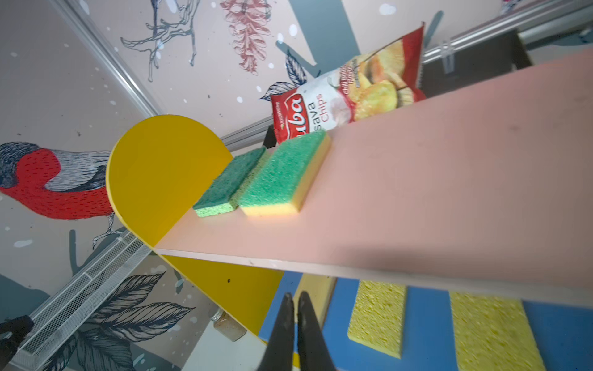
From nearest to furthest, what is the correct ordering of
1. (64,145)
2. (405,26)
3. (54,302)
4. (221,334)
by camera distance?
(405,26)
(54,302)
(64,145)
(221,334)

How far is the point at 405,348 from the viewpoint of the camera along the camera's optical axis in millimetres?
292

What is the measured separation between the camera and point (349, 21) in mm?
355

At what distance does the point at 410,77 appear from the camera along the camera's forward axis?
27.6 centimetres

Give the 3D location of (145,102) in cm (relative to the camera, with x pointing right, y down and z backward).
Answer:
(-46.7, -23.1, -64.4)

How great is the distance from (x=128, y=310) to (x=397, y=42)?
84.7cm

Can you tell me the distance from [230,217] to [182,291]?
0.622 meters

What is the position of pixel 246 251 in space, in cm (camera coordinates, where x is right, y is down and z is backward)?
(-4.4, 5.7, -18.5)

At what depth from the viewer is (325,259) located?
13.9 centimetres

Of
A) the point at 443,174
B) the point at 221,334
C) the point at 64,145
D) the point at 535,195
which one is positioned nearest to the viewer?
the point at 535,195

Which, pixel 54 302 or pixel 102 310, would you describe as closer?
pixel 54 302

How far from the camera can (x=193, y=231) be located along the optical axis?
0.267 meters

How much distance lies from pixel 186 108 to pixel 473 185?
699 mm

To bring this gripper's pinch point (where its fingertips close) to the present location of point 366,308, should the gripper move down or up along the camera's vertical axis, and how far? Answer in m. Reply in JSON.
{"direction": "down", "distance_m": 0.143}

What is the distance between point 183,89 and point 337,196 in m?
0.597

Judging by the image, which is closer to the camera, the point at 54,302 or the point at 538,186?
the point at 538,186

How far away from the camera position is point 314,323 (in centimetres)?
7.4

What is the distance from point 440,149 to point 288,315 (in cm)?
16.3

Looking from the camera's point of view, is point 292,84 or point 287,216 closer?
point 287,216

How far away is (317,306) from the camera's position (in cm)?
37.7

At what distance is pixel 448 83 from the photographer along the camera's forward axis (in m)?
0.303

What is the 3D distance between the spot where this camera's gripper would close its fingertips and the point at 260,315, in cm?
39.9

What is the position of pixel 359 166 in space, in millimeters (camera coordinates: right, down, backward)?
(61, -15, -200)

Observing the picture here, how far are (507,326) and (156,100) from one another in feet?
2.953

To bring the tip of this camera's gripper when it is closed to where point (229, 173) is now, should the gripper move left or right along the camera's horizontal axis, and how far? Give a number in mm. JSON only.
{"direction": "left", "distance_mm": 95}

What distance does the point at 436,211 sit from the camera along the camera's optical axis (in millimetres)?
127

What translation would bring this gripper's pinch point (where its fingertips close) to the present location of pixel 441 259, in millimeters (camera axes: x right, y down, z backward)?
(75, -14, -11)
